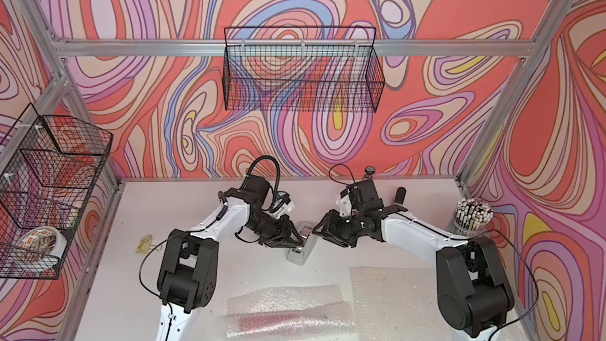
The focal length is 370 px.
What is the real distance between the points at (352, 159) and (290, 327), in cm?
62.0
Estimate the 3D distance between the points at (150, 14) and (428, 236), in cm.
79.5
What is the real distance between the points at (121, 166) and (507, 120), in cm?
119.2
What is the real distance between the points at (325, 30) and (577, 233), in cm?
73.8
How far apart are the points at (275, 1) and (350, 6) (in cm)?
17.7
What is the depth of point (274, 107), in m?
1.078
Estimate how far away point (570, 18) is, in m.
0.829
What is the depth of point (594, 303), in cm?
76.4
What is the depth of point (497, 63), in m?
0.968
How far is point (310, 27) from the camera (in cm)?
90.5
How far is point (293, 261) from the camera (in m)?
1.012
